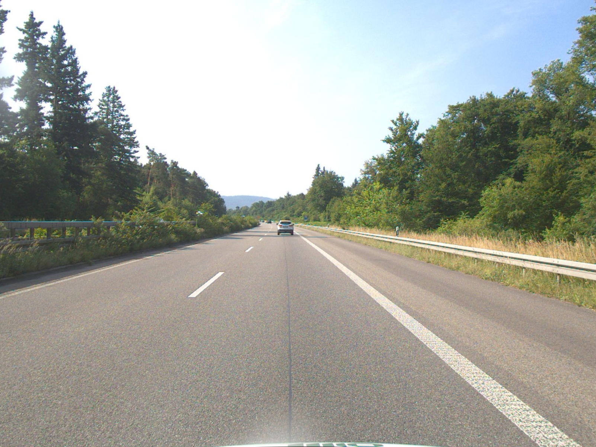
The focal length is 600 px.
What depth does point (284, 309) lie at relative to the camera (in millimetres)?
10679

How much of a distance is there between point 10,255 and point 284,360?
34.9 ft

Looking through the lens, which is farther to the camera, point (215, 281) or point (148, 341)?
point (215, 281)

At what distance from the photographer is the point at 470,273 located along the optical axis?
60.8ft

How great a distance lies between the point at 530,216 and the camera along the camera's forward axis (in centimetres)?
4891

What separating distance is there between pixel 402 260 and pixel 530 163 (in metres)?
29.0

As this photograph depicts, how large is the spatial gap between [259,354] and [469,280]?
1093cm

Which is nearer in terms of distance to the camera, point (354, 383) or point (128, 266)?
point (354, 383)

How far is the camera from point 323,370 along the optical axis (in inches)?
249

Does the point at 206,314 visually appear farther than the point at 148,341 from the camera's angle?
Yes

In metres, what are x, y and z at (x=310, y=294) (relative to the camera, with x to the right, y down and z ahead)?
(0.26, 1.45, 12.90)

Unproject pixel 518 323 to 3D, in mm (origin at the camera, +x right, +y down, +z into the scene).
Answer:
(3454, 1503, 9411)

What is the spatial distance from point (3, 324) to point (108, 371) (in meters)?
3.62

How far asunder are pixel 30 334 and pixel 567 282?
34.7 feet

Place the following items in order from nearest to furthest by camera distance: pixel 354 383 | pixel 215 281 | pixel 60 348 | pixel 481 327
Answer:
1. pixel 354 383
2. pixel 60 348
3. pixel 481 327
4. pixel 215 281

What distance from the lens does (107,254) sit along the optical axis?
22.4 meters

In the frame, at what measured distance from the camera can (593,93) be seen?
48.2m

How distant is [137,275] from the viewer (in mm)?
17096

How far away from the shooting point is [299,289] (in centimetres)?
1413

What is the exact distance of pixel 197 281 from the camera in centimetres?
1555

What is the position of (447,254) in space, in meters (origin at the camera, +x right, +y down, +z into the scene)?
(5.45, 1.06, 21.86)

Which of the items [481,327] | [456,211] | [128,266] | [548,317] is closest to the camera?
[481,327]

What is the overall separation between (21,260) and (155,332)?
866 centimetres
